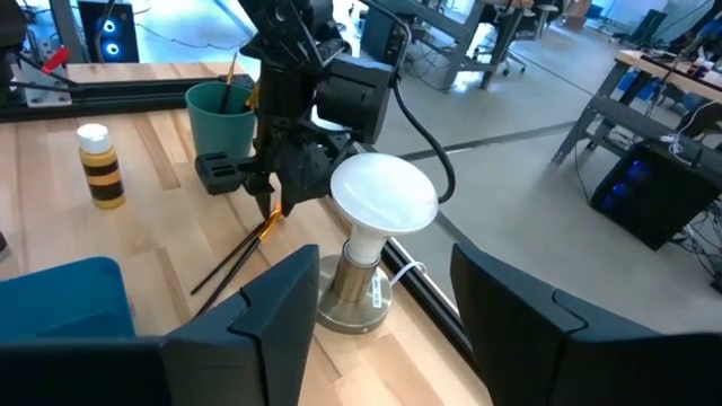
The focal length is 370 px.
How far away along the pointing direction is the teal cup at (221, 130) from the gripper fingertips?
0.348m.
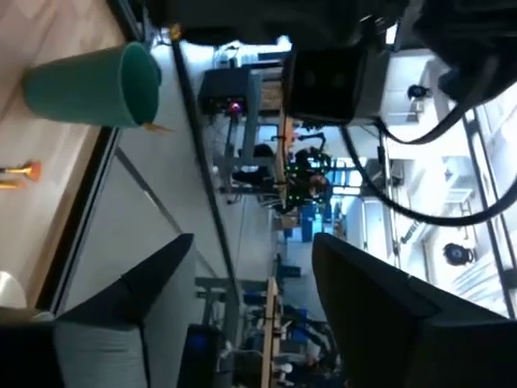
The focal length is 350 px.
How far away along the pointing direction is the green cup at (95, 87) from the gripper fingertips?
0.248m.
